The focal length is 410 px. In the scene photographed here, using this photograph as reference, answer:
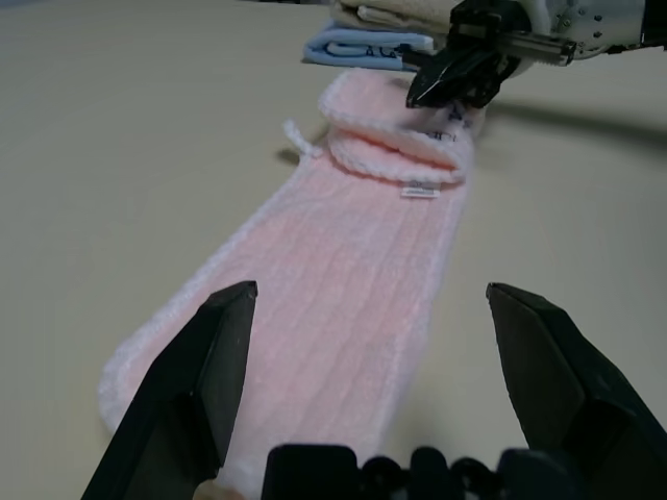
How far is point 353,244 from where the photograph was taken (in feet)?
0.797

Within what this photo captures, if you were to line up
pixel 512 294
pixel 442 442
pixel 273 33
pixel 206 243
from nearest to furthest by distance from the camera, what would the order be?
pixel 512 294 → pixel 442 442 → pixel 206 243 → pixel 273 33

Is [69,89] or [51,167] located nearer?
[51,167]

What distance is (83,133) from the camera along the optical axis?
387 millimetres

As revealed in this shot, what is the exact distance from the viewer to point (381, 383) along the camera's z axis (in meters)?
0.180

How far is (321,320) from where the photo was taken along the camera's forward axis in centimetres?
20.1

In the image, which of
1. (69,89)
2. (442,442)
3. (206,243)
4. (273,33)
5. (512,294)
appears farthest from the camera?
(273,33)

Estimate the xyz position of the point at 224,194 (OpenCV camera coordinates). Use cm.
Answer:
(-8.1, -4.7, 30.2)

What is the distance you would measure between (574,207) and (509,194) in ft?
0.146

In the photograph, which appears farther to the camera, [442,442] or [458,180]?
[458,180]

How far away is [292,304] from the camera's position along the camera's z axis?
0.208 m

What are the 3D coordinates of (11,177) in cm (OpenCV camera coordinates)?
(-26.0, -6.5, 32.7)

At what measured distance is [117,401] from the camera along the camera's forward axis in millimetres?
176

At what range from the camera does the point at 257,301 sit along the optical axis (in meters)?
0.210

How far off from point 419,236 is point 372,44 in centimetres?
35.0

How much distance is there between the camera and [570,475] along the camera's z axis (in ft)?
0.193

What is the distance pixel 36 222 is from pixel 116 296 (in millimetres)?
110

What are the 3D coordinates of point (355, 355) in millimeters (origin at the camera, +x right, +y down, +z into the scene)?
(10, 45, 188)

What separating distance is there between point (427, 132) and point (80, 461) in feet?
0.942

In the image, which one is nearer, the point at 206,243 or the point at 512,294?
the point at 512,294

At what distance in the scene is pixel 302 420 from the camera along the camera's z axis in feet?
0.555

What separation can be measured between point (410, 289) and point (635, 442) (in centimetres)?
15.2

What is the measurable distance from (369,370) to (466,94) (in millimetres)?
244
